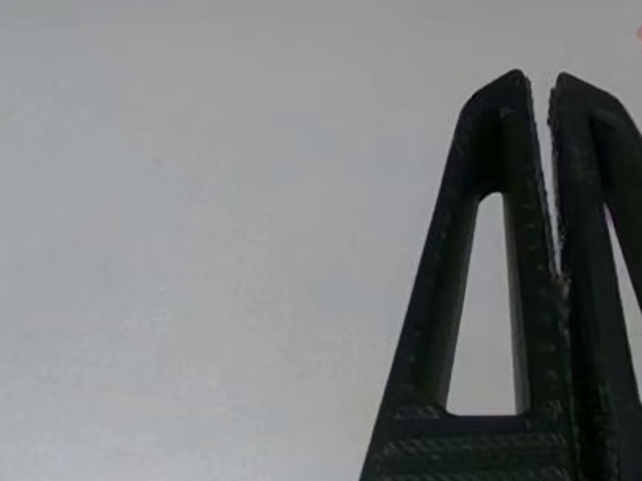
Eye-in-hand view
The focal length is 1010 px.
From the lens, the point at (189,142) is about 39.5 centimetres away.
Looking at the point at (353,261) and the point at (225,80), what sits nearer the lens is the point at (353,261).
The distance separating the point at (225,80) and the point at (30,160) is roughly 8.0 centimetres.
